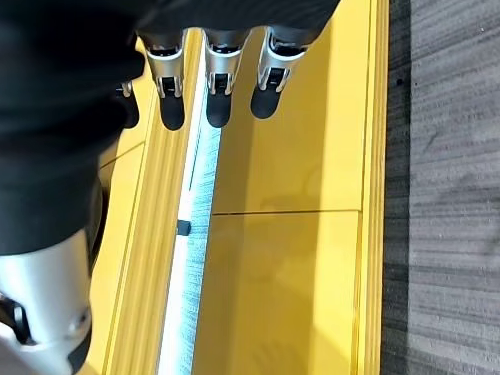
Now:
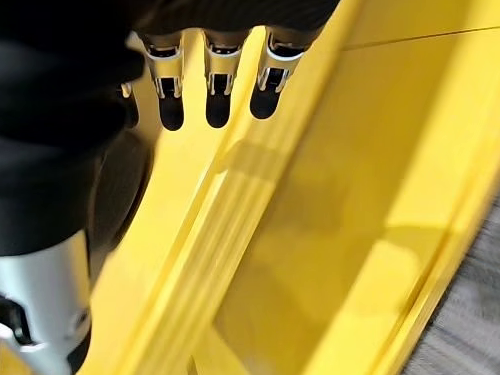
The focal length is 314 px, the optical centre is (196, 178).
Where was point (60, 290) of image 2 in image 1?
on the gripper
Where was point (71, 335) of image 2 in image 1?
on the gripper
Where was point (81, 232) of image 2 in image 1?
on the gripper
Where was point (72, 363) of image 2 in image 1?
on the gripper
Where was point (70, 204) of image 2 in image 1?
on the gripper
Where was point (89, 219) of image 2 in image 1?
on the gripper
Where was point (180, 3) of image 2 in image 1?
on the gripper
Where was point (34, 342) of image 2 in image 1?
on the gripper
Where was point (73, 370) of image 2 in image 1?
on the gripper
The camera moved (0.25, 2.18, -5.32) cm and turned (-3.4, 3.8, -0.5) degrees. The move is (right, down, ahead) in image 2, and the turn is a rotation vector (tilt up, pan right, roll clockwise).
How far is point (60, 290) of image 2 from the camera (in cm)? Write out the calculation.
Same point in image 1: it moves with the camera, so can't triangulate
Depth by eye: about 7.3 cm
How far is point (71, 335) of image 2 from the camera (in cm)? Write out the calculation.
Same point in image 1: it moves with the camera, so can't triangulate
Depth by eye: about 8.1 cm
